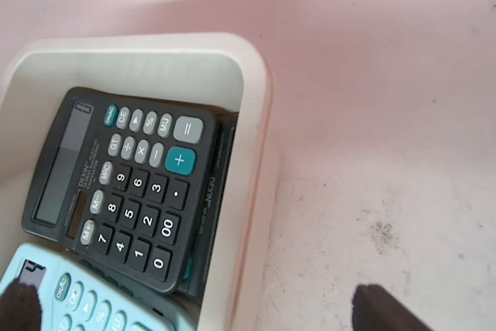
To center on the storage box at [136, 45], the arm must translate left.
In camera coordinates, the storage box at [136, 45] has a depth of 0.209 m.
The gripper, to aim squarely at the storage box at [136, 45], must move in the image up.
